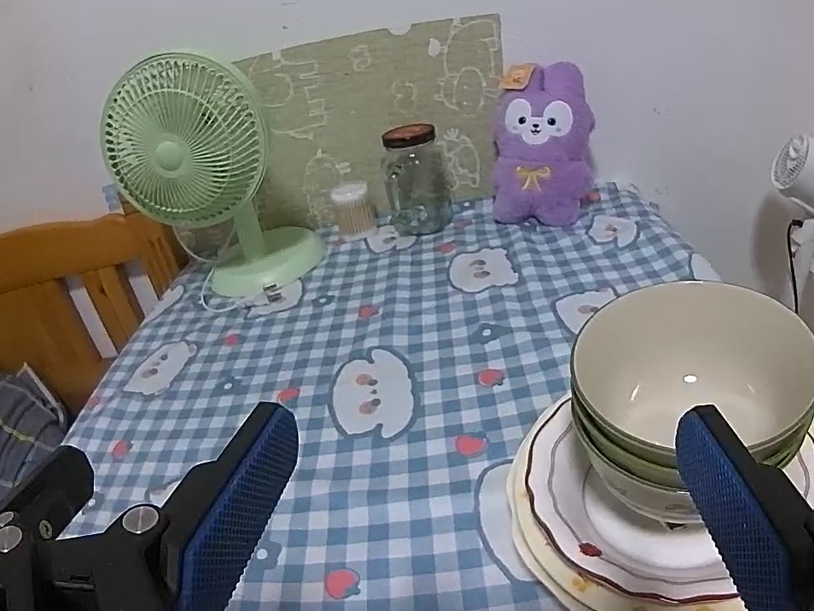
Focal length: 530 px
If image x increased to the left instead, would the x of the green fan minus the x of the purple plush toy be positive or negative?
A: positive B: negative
A
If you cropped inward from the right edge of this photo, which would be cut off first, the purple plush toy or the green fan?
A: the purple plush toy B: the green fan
A
